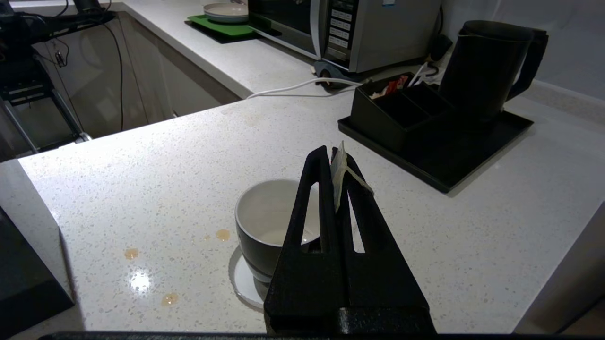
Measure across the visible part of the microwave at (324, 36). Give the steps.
Real span ≈ 50.6 cm
Edges: (262, 36), (432, 36)
Apparent span = 432 − 262 = 170 px
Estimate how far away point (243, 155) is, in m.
0.518
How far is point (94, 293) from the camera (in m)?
0.319
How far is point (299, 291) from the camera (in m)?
0.073
